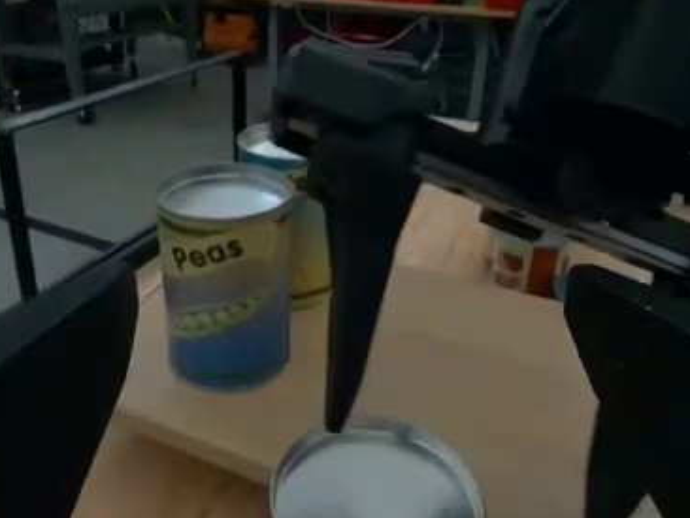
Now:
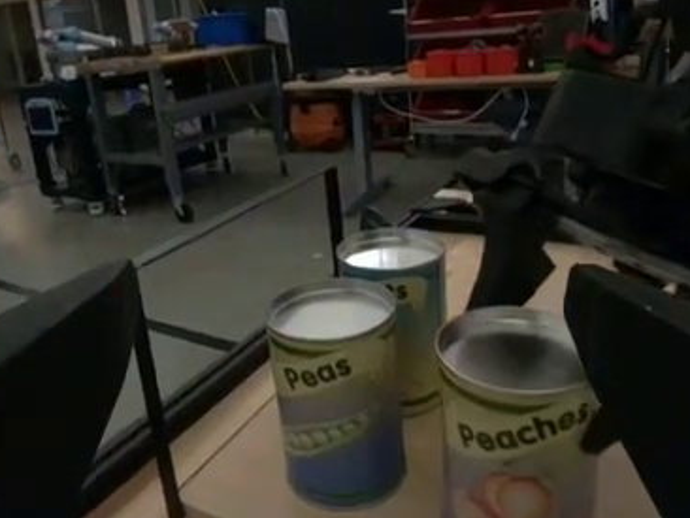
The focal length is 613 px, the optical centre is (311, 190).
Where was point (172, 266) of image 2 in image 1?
[69, 169]
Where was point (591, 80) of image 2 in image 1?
moved
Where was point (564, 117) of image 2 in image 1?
moved
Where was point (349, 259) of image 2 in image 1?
[252, 147]
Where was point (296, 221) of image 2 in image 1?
[204, 133]
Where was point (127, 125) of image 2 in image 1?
[25, 15]
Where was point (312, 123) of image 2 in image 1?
[226, 34]
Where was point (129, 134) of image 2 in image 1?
[26, 25]
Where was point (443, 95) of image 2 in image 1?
[362, 18]
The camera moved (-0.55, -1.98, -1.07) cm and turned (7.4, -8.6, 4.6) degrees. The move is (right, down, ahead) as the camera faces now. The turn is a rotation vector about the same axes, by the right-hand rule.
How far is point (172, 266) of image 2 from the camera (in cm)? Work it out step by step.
Match in image 1: (69, 169)
Lens distortion: small
Without the rotation = (69, 169) rotated by (-7.4, 8.6, -4.6) degrees = (171, 263)
Disparity in y = 263 - 266 = -3 px, too small to triangulate
Estimated depth ≈ 295.0 cm
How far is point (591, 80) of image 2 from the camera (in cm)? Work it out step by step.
Match in image 1: it moved, so can't triangulate
Estimated depth ≈ 24.1 cm
